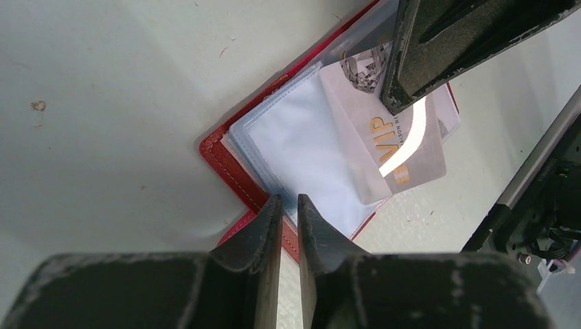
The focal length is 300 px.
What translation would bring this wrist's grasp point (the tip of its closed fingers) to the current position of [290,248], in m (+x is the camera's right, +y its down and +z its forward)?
(0.001, 0.028, 0.013)

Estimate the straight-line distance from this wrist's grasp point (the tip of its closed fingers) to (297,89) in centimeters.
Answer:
5.7

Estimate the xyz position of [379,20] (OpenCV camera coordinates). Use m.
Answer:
(0.049, -0.082, 0.165)

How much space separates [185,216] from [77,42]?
3.22 inches

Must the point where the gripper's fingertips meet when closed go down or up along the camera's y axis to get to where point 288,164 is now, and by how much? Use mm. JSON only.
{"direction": "up", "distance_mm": 18}

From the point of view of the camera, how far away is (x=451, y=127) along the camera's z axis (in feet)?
0.705

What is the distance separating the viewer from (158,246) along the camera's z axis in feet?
0.433

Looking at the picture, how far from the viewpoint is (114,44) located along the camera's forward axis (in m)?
0.116

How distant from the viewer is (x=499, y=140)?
254 mm

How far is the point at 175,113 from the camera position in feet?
0.425

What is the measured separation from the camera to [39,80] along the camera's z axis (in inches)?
4.19

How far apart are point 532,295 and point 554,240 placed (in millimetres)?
349

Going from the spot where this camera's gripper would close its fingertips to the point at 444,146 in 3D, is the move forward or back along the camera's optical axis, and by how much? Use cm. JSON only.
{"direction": "forward", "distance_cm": 6.9}

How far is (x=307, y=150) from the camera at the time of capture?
155mm

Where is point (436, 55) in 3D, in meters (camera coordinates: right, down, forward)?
(0.068, -0.052, 0.137)

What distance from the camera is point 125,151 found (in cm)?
12.2

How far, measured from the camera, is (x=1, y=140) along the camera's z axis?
0.104 metres

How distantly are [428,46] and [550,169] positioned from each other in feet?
0.823

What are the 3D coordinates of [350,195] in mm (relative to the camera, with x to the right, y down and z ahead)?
(34, 17, 172)

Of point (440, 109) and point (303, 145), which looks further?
point (440, 109)

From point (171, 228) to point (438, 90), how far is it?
0.181 metres

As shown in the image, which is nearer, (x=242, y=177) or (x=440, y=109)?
(x=242, y=177)

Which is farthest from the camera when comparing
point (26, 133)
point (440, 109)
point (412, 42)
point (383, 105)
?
point (440, 109)

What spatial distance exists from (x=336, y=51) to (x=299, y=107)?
0.038 metres

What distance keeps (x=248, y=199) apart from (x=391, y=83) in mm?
92

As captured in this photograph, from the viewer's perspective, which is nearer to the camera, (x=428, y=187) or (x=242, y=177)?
(x=242, y=177)

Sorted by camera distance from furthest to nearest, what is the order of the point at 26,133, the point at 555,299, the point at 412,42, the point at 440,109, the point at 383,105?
1. the point at 555,299
2. the point at 440,109
3. the point at 383,105
4. the point at 412,42
5. the point at 26,133
